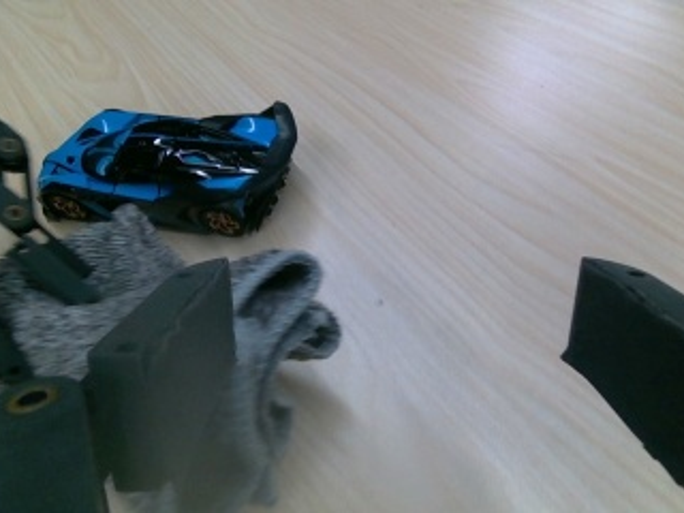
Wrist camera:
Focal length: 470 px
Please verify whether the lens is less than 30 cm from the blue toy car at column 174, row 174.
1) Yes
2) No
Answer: 1)
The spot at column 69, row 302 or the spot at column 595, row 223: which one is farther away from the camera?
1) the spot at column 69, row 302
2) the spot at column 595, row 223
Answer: 2)
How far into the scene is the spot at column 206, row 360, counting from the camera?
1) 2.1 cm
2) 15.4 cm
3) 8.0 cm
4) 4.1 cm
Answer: 3)
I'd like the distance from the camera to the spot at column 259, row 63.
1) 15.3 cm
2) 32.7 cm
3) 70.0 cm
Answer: 2)
